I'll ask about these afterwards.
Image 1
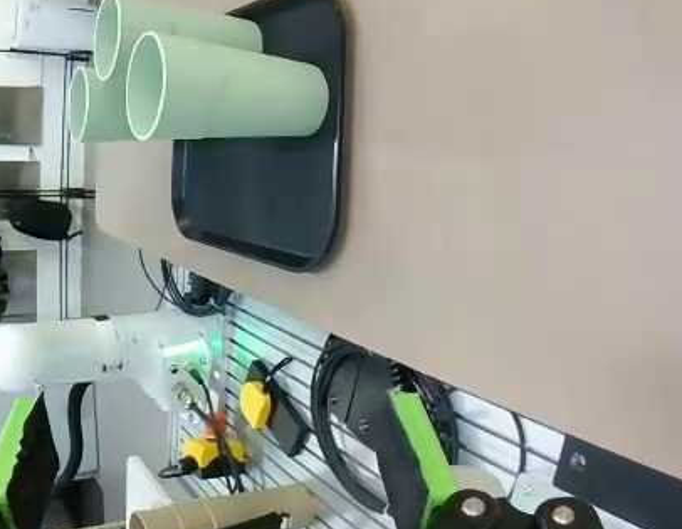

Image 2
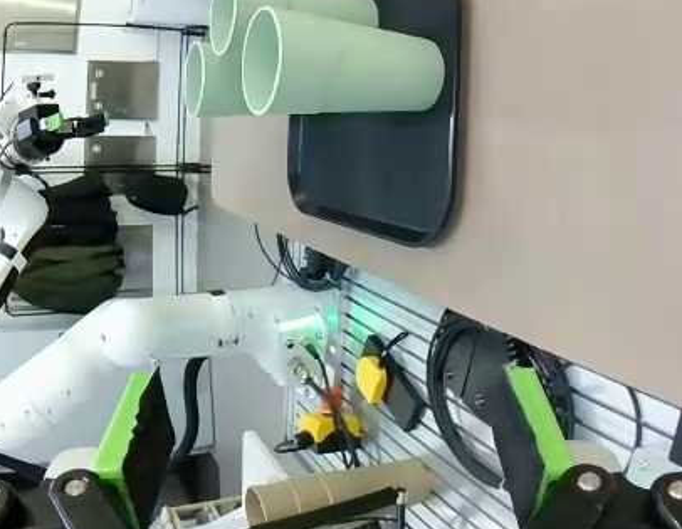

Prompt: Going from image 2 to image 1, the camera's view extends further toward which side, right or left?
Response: Right

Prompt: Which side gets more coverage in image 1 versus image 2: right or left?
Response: Right

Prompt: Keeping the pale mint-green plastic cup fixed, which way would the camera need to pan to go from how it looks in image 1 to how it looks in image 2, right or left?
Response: Left

